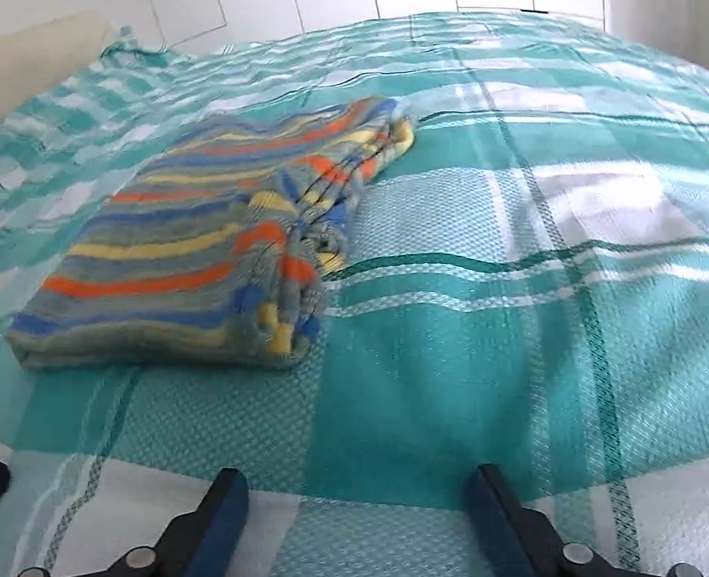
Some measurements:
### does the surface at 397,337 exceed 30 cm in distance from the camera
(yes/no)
no

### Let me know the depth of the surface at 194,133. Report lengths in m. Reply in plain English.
The estimated depth of the surface at 194,133 from the camera is 0.325 m.

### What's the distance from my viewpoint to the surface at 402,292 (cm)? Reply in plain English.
From where the picture was taken, the surface at 402,292 is about 14.2 cm away.

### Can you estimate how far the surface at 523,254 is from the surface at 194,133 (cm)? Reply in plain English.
The surface at 194,133 and the surface at 523,254 sit about 29.9 cm from each other.

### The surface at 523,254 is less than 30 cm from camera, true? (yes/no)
yes

